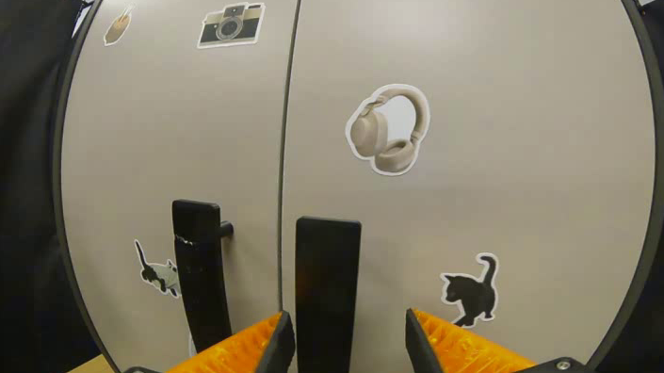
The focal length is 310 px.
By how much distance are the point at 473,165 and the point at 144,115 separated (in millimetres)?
228

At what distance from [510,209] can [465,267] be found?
47 mm

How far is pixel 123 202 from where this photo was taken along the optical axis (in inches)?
7.76

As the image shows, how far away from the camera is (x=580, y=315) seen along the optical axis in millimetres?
150

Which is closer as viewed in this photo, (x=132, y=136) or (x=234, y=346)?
(x=234, y=346)

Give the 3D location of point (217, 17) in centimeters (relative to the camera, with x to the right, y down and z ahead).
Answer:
(-8.6, -13.9, 17.6)

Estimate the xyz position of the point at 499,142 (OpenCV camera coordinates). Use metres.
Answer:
(0.097, -0.028, 0.153)

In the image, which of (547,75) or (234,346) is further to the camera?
(547,75)

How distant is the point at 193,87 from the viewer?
7.12 inches

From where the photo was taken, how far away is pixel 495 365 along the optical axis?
8.0 centimetres

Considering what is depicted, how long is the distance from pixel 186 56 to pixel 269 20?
0.07 meters

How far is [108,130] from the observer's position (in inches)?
7.72

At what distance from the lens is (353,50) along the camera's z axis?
15.9cm

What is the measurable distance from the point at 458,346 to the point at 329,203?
0.356 ft

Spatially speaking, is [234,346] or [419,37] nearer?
[234,346]

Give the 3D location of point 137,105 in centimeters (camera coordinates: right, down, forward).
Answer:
(-15.2, -6.9, 19.0)

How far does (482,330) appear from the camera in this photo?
0.533ft

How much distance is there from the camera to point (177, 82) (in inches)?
7.20

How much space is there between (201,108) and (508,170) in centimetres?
19.7

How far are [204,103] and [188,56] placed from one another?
48mm

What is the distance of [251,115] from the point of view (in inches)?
6.89
